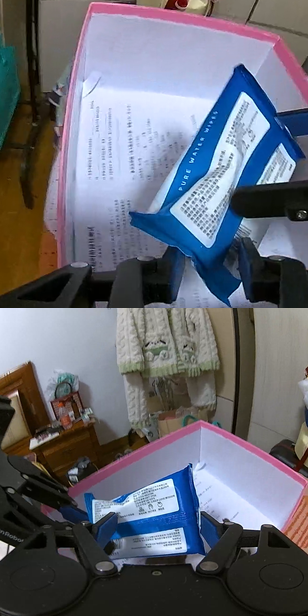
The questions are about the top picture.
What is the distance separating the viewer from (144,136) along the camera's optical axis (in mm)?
309

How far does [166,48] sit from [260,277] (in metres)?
0.26

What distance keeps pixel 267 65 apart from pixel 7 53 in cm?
80.2

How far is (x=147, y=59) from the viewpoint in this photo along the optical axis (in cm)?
31.1

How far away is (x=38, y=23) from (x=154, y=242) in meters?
0.88

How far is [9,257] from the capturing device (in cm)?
81.7

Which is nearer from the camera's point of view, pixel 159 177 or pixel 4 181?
pixel 159 177

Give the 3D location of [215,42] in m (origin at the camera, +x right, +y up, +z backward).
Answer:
(0.060, 0.117, -0.298)

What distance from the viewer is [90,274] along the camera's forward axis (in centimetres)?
9.5

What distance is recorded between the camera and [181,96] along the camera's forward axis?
1.163 ft

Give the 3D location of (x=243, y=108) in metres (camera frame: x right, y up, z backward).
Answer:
(0.050, 0.027, -0.166)

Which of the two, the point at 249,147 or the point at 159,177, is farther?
the point at 159,177

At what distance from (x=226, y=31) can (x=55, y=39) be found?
79.5 centimetres

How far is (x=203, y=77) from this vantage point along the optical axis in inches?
13.16

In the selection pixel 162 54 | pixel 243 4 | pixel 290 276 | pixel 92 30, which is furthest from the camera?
pixel 243 4

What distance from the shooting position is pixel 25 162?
89.6 cm

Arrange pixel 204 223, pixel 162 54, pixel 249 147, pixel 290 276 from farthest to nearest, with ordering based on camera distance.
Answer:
pixel 162 54 > pixel 249 147 > pixel 204 223 > pixel 290 276

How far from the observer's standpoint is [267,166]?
0.17m

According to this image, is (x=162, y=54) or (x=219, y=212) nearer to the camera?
(x=219, y=212)

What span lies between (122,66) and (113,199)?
0.14 metres

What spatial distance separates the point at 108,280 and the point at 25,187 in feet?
2.92

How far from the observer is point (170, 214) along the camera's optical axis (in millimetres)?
128

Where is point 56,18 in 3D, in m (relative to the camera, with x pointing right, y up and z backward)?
(-0.323, 0.425, -0.863)
